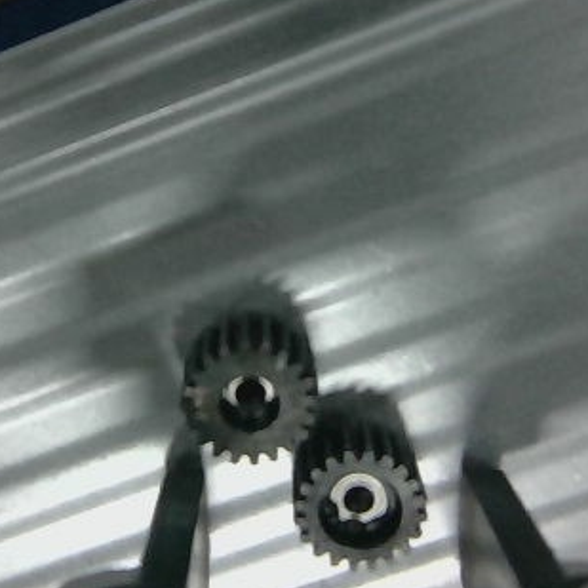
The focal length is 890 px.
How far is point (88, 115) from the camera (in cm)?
13.8
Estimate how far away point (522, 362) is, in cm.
14.8
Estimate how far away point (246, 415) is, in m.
0.14
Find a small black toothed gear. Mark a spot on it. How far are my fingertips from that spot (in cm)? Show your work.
Where the fingertips would meet: at (331, 522), depth ≈ 16.0 cm
Small black toothed gear: at (358, 488), depth ≈ 14.3 cm
Ahead = object depth − fingertip depth = 14.3 − 16.0 = -1.7 cm
Right of the fingertips ≈ 0.3 cm
Down from the fingertips ≈ -1.2 cm
Straight-line distance = √(ahead² + right² + down²) = √((-1.7)² + 0.3² + (-1.2)²) = 2.1 cm
